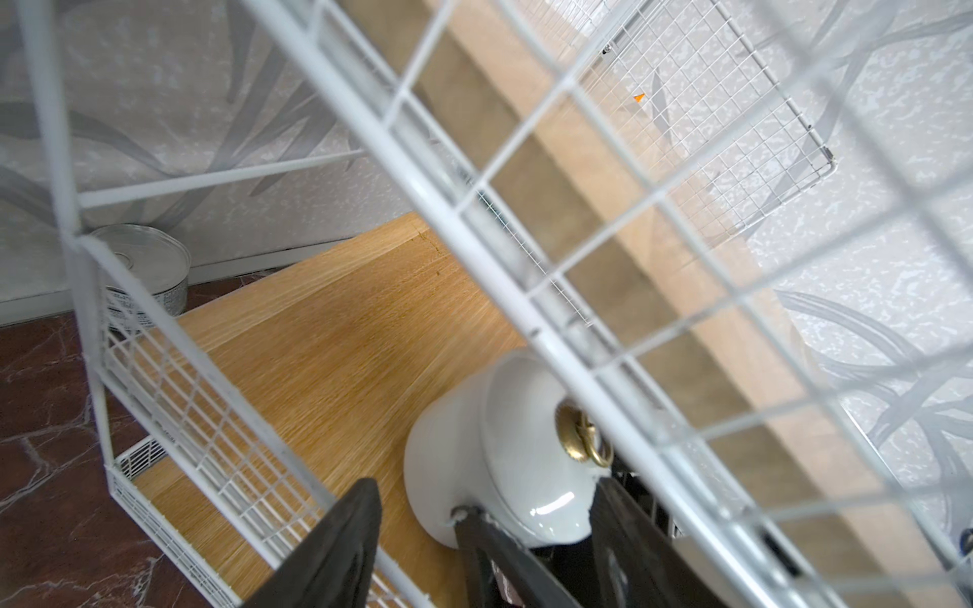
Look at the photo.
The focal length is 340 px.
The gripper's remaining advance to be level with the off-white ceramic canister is 2.4 centimeters.
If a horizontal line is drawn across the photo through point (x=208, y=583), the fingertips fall above it.
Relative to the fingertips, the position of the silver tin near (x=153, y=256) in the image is higher.
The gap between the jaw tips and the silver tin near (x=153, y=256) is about 39.1 centimeters.
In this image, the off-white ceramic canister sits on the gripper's right.
